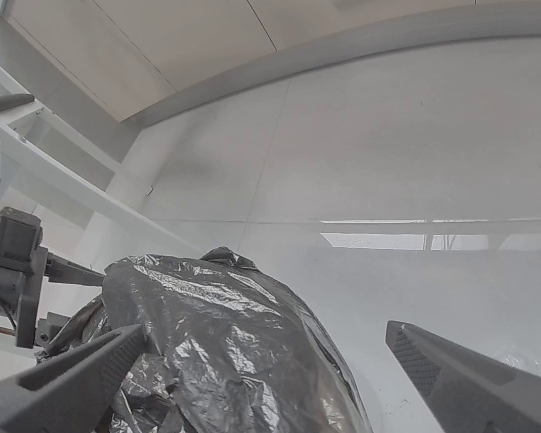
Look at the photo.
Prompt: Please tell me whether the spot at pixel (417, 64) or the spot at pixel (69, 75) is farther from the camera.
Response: the spot at pixel (69, 75)

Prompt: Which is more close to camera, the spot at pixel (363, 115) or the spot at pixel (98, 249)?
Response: the spot at pixel (363, 115)

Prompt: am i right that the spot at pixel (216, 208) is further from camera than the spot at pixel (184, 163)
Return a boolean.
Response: false

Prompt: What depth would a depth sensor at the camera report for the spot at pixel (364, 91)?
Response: roughly 51.2 cm

